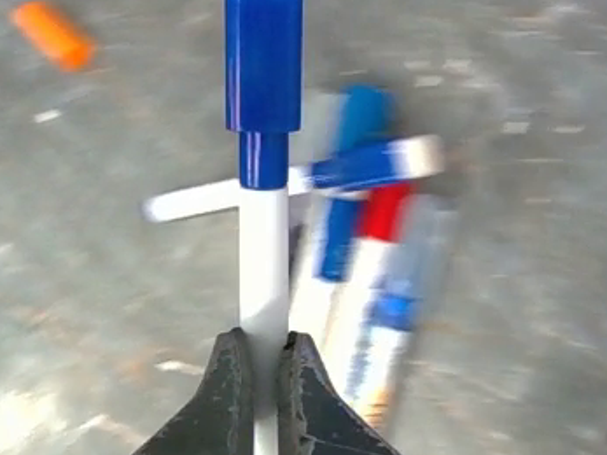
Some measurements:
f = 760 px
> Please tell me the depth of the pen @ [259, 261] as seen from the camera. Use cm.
14.3 centimeters
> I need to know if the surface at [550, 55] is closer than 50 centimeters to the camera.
Yes
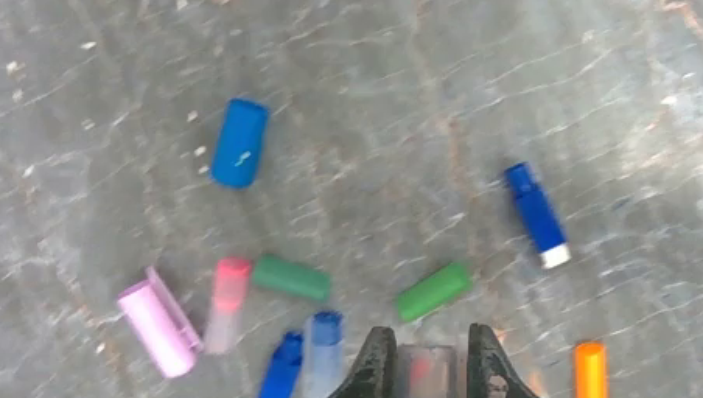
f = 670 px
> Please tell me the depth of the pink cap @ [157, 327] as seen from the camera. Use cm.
27.6 centimeters
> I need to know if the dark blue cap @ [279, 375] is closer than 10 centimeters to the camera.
No
